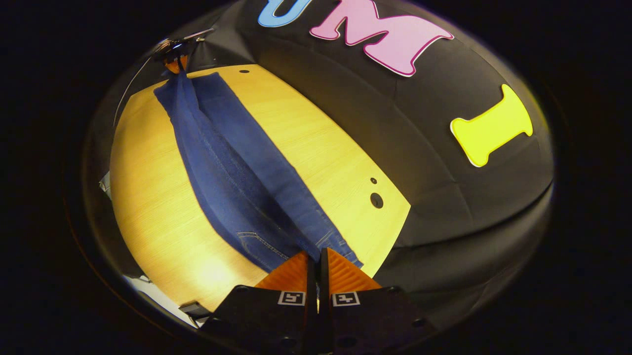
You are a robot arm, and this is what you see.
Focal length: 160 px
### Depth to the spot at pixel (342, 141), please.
57.5 centimeters

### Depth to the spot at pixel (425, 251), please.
50.2 centimeters

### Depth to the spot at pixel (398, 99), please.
35.2 centimeters

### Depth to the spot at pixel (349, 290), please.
6.9 centimeters

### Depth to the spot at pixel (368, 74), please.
35.1 centimeters

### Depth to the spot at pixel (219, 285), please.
17.9 centimeters

